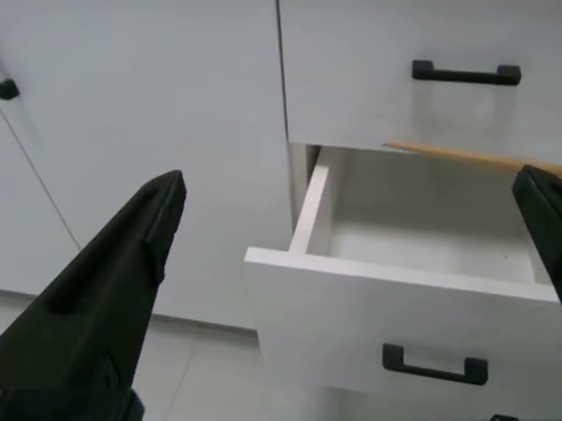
[request] How far away from the viewer does the surface at (345, 355) sit?
[reply] Roughly 46 cm
[request] The surface at (346, 229) further away than the surface at (146, 69)? Yes or no?
[reply] Yes
[request] which is nearer, the surface at (558, 272) or the surface at (544, 147)
[reply] The surface at (558, 272)
[request] Tell me if the surface at (280, 242) is farther away than the surface at (346, 287). Yes or no?
[reply] Yes
